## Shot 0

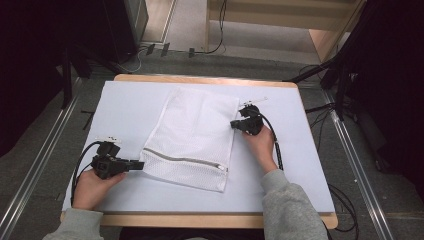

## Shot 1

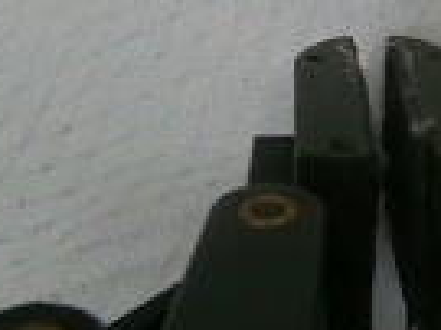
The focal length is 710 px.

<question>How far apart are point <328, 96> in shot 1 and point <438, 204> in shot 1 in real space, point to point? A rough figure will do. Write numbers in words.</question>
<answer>Two centimetres</answer>
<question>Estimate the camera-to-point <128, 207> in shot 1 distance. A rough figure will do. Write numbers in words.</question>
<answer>Twelve centimetres</answer>
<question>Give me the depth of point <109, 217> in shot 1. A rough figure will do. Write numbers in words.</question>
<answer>Twelve centimetres</answer>
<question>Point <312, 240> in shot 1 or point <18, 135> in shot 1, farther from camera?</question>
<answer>Point <18, 135> in shot 1</answer>
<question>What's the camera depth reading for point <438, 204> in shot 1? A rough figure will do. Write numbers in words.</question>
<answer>Seven centimetres</answer>
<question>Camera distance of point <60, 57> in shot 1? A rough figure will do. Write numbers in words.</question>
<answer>Fourteen centimetres</answer>
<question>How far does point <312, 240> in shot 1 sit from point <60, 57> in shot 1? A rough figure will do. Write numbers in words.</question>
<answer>Nine centimetres</answer>
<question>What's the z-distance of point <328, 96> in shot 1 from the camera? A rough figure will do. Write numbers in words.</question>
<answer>Nine centimetres</answer>
